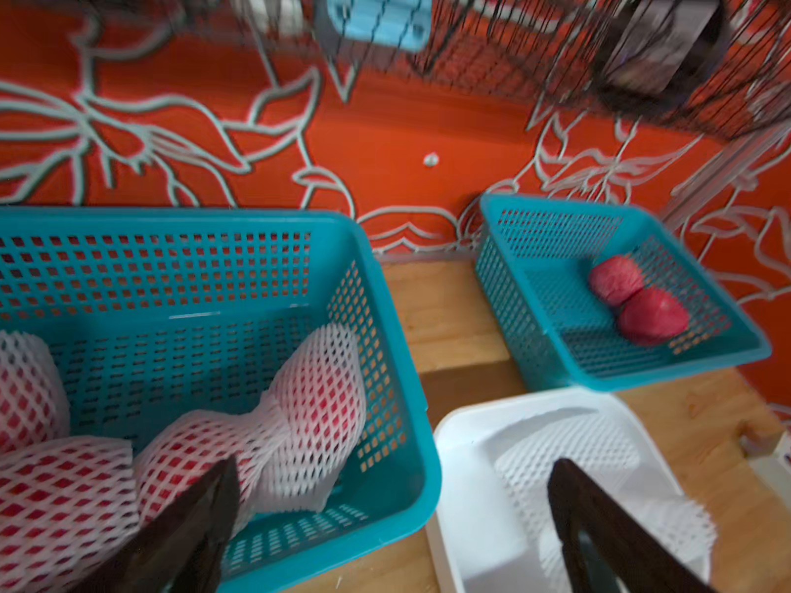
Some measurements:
The white tray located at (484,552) lies ahead of the gripper tips, along the gripper axis, by 9.8 centimeters.
Relative to the jaws, the side-to-side position of the white tray is 7.7 centimeters right.
Measured in the wrist cam image, the white tray's vertical distance from the end effector's aim line is 23.7 centimeters down.
